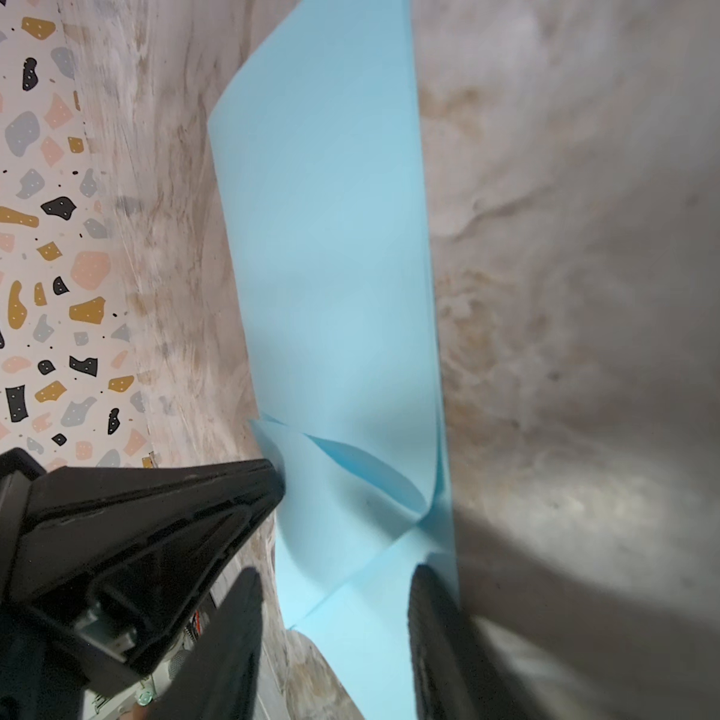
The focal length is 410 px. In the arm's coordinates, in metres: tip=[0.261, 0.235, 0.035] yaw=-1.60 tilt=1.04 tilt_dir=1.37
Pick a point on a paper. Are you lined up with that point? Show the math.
Paper: pixel (314, 126)
Going straight down, the gripper lands at: (392, 556)
Offset right in the image ≈ -0.028 m
Offset up in the image ≈ 0.095 m
Image right, in the arm's axes = (cos(yaw), sin(yaw)) = (cos(-1.60), sin(-1.60)) = (-0.029, -1.000)
Image up, in the arm's axes = (-sin(yaw), cos(yaw)) = (1.000, -0.029)
Move = offset right * image right + offset up * image up = -0.028 * (-0.029, -1.000) + 0.095 * (1.000, -0.029) = (0.096, 0.025) m
New position = tip + move = (0.261, 0.235) + (0.096, 0.025) = (0.357, 0.260) m
Distance to move = sqrt(0.096^2 + 0.025^2) = 0.099 m
Lined up (within 0.02 m)? 0.099 >= 0.02, so no
